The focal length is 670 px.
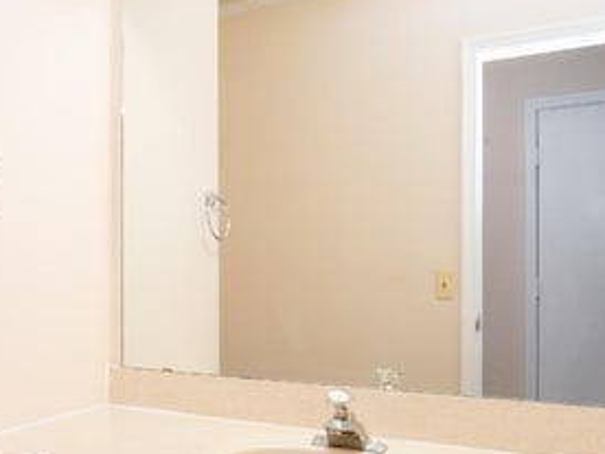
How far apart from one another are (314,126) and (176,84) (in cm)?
42

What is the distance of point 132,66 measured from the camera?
181 centimetres

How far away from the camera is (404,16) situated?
163cm

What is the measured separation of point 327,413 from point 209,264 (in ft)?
1.61

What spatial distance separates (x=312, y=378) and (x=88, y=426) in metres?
0.54

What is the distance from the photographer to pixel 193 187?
5.83 ft

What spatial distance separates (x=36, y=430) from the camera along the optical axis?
1.43 m

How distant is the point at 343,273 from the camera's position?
1.64 meters

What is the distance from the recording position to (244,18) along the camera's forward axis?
1.73 metres

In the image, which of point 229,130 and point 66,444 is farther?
point 229,130

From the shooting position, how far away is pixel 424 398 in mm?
1506

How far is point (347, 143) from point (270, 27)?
14.2 inches

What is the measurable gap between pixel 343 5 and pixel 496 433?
1019 mm

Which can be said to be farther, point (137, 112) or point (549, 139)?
point (137, 112)

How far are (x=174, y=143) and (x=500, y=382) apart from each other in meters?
0.99

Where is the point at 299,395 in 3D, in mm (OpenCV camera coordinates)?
(-15, 403, 1590)

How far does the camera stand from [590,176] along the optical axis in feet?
4.80

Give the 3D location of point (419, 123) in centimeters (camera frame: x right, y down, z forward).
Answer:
(25, -23, 162)

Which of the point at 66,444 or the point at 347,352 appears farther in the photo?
the point at 347,352

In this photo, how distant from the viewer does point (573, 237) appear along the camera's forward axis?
4.84 feet

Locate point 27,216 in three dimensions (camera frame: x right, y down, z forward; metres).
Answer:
(-0.66, -0.03, 1.50)
